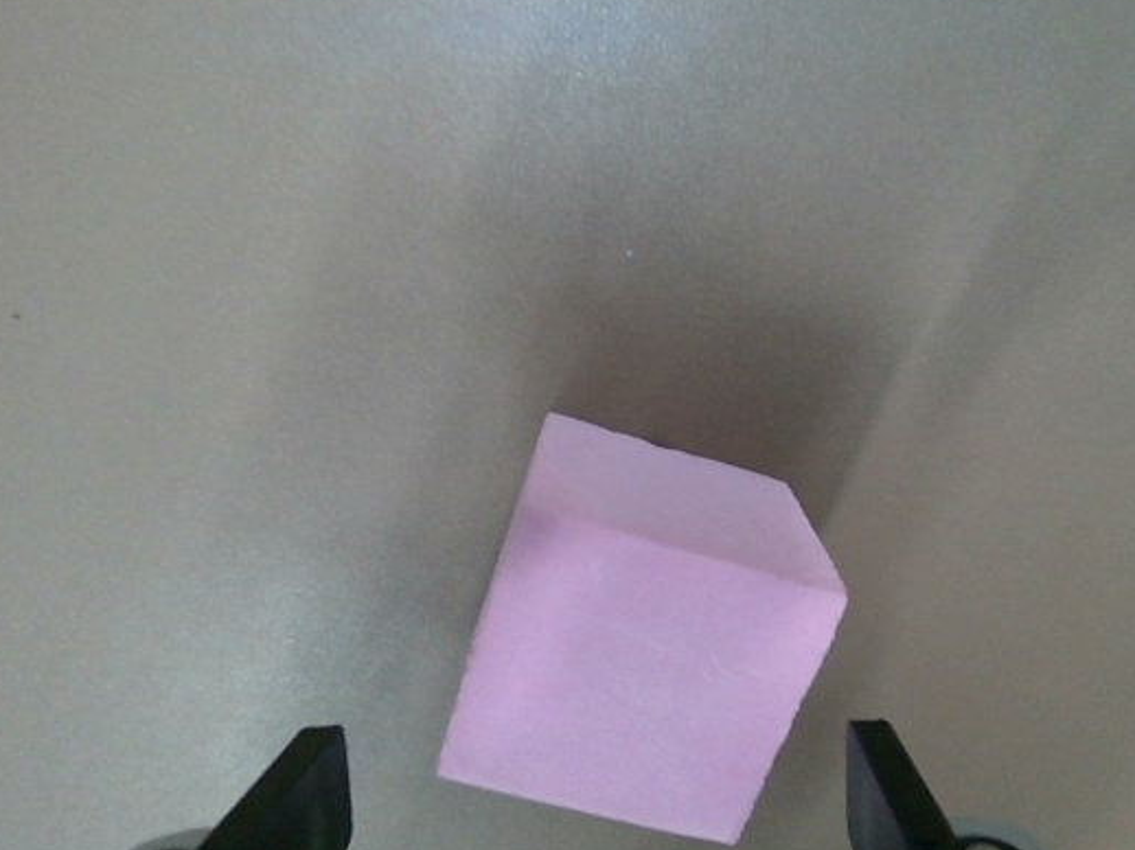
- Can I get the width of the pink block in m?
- 0.062 m
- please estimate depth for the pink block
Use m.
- 0.152 m
